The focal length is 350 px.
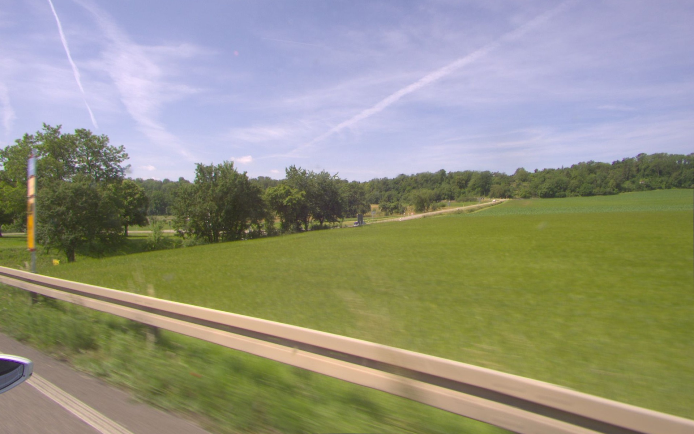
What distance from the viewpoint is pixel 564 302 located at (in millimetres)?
10739

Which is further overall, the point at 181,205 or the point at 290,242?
the point at 181,205

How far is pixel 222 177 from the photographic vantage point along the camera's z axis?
4272cm

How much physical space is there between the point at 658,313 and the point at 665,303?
3.68 feet

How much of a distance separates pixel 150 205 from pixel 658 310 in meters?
87.4

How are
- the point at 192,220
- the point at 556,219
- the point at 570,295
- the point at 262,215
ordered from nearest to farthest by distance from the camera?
the point at 570,295, the point at 192,220, the point at 262,215, the point at 556,219

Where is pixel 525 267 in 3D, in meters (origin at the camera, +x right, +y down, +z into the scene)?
(8.58, 2.00, 17.11)

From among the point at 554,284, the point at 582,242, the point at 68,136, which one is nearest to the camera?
the point at 554,284

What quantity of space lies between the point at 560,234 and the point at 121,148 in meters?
62.8

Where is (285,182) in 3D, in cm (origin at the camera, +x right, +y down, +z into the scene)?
(-978, -631, 5602)

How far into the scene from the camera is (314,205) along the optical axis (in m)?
55.9

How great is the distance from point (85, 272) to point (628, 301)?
85.7 ft

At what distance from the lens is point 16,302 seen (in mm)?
6389

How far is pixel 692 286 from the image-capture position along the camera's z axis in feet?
39.2

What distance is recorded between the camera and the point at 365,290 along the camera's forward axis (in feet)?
43.9

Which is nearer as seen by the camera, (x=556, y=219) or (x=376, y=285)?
(x=376, y=285)

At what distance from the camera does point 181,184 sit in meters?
44.4

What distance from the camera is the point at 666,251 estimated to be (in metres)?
20.0

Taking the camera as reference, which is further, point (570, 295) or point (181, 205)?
point (181, 205)

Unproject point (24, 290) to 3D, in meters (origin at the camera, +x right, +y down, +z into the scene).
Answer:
(-6.01, 1.20, 6.60)

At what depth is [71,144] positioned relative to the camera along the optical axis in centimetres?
5300

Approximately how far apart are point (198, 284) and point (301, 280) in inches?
176

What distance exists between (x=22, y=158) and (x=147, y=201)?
3053cm
